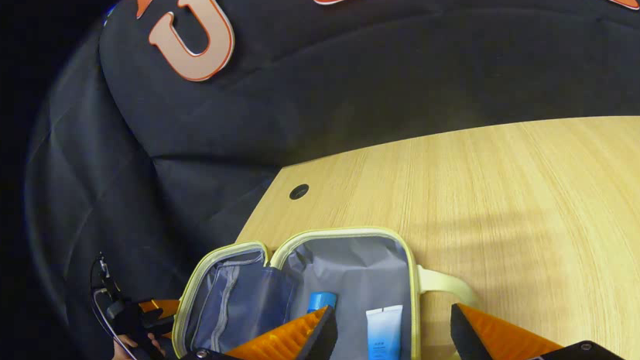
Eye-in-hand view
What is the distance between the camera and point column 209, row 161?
Maybe 0.745 m.

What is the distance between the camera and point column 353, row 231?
Maybe 0.317 m.

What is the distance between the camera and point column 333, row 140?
Maybe 0.599 m.

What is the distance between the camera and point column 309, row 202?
Maybe 0.554 m.

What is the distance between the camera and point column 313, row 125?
Maybe 0.575 m.

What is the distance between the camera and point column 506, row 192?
Maybe 0.317 m.

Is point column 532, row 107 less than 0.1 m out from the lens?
nope

